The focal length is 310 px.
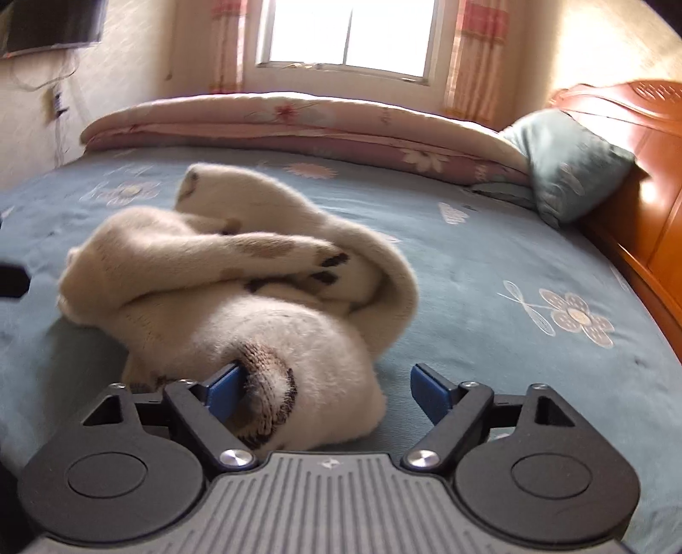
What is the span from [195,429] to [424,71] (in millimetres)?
2728

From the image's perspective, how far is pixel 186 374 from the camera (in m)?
0.153

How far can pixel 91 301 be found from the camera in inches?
6.30

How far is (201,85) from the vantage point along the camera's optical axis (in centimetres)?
212.5

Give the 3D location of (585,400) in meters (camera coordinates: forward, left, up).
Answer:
(0.269, -0.302, -0.131)

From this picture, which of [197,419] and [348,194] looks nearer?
[197,419]

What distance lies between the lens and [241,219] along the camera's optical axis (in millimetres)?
288

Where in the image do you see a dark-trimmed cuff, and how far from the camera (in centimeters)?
(269, 375), 13.1 centimeters

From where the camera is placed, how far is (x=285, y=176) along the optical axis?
2.510 ft

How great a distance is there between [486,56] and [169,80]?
8.210ft

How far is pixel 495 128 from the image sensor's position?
1.939 meters

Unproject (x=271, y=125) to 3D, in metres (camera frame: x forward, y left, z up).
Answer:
(0.952, 0.199, 0.549)

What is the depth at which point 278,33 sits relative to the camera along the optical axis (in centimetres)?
201.4

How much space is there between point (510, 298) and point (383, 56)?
2482mm

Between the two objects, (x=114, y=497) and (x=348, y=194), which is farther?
(x=348, y=194)

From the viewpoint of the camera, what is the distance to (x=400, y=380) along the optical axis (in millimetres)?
288

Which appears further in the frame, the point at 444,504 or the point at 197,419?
the point at 197,419

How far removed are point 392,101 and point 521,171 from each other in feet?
5.400
